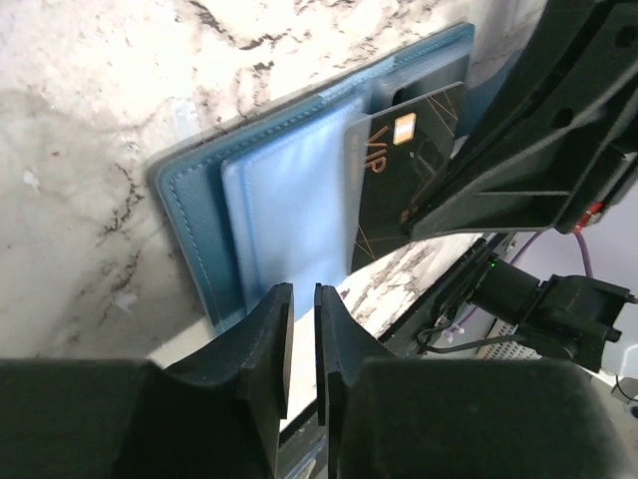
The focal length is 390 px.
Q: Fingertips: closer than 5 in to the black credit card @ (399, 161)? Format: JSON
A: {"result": true}
